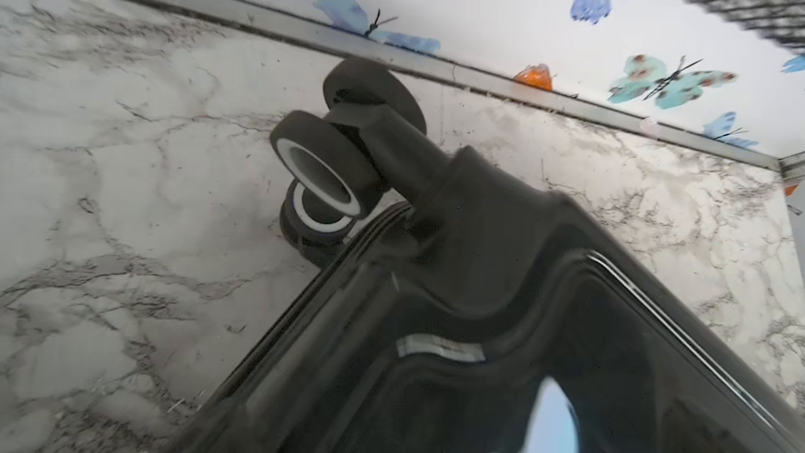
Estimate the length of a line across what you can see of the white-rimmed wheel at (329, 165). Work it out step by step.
Real size ≈ 4.9 cm
Endpoints: (284, 118), (371, 209)
Size in the image = √((371 − 284)² + (209 − 118)²) = 126 px
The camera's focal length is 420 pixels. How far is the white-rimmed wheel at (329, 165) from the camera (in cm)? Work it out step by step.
Depth = focal length × real size ÷ size in the image = 420 × 4.9 ÷ 126 = 16.3 cm
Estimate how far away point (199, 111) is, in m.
0.325
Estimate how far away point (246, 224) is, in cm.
31.9
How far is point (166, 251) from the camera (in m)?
0.293
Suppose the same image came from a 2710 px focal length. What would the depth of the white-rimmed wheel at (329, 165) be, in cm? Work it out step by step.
Depth = focal length × real size ÷ size in the image = 2710 × 4.9 ÷ 126 = 105.4 cm
